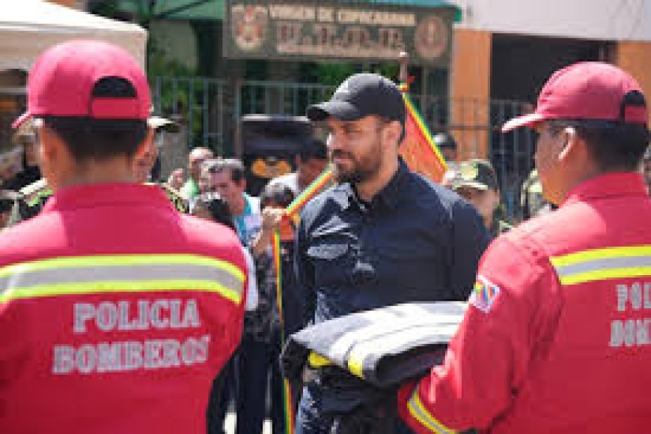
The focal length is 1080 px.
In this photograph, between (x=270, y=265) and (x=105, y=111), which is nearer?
(x=105, y=111)

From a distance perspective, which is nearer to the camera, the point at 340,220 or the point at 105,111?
the point at 105,111

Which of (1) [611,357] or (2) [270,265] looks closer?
(1) [611,357]

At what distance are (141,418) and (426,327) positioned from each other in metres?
0.86

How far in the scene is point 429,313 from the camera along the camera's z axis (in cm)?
298

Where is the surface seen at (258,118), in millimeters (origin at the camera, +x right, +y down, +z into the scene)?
(-663, -978, 10695)

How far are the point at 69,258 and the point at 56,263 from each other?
0.03m

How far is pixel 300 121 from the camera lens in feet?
35.9

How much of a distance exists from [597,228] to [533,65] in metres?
14.8

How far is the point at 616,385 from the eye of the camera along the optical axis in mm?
2561

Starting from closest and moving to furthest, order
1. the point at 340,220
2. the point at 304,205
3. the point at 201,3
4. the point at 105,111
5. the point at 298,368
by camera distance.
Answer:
1. the point at 105,111
2. the point at 298,368
3. the point at 340,220
4. the point at 304,205
5. the point at 201,3

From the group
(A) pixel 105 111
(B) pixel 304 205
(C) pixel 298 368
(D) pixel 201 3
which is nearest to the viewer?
(A) pixel 105 111

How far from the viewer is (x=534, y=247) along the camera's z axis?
99.3 inches

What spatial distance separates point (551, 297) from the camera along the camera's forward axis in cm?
248

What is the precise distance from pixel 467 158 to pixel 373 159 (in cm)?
996

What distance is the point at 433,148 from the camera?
6.53 metres

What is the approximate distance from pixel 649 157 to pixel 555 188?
16.9 ft

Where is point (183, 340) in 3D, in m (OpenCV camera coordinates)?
(-0.32, 0.28, 2.45)

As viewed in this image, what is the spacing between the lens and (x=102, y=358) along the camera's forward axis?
233 cm

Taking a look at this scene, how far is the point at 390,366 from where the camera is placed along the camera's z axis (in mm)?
2787

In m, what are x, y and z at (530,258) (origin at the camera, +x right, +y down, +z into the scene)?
(0.48, 0.10, 2.50)

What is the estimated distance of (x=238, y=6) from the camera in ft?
38.1

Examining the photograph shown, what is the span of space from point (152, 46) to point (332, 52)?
10.3ft
